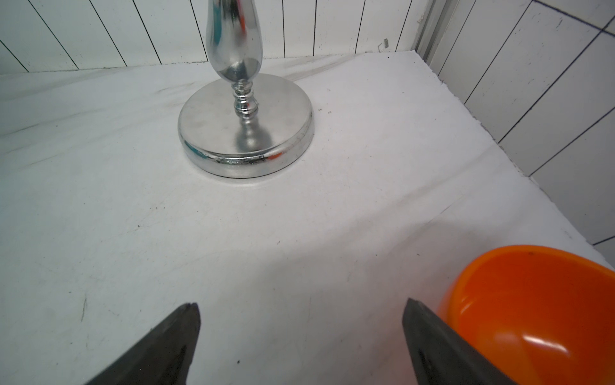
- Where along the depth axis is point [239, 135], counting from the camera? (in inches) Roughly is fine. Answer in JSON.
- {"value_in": 8}
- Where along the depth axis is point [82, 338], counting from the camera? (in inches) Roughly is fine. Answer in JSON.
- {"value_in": 5}
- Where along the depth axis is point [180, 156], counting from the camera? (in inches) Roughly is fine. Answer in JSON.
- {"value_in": 9}
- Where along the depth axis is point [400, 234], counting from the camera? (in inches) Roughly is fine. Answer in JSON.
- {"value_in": 7}
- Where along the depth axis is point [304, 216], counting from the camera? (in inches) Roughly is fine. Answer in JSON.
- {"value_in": 7}
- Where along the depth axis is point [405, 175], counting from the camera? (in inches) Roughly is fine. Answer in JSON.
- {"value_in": 8}
